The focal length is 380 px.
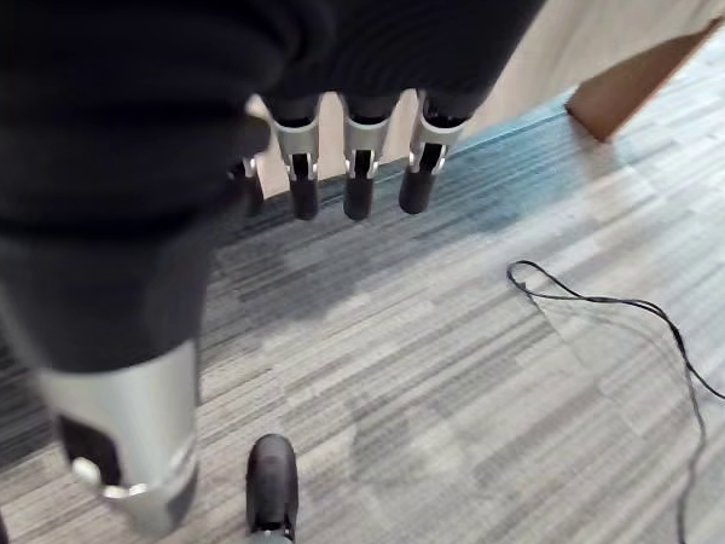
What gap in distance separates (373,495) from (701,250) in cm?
89.6

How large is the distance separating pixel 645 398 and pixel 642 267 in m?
0.288

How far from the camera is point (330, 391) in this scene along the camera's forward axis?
596 millimetres

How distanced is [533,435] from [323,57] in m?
0.687

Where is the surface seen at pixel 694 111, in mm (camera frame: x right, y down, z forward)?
(939, -452, 1115)

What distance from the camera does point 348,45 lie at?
73mm

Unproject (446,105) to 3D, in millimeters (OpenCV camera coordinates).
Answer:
(26, -51, 120)

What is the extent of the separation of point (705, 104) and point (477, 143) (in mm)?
778

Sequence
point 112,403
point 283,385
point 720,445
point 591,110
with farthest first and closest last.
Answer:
1. point 591,110
2. point 720,445
3. point 283,385
4. point 112,403

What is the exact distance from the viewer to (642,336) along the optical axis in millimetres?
740

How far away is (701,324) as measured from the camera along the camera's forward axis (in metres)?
0.776

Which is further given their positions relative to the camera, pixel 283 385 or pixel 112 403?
pixel 283 385

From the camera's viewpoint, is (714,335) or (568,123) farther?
(568,123)

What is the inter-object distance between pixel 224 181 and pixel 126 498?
0.077 m

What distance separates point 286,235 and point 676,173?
0.978 meters

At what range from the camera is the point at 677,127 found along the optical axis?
106.9 centimetres

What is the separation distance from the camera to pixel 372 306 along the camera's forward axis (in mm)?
678

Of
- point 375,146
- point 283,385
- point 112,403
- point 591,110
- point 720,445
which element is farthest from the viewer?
point 591,110

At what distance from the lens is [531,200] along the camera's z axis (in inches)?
33.95

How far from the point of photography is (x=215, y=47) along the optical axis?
0.052 m

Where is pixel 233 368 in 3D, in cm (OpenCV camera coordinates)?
(-20.5, 15.3, 58.8)

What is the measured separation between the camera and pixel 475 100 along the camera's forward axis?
0.362 feet

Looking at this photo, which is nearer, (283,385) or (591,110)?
(283,385)
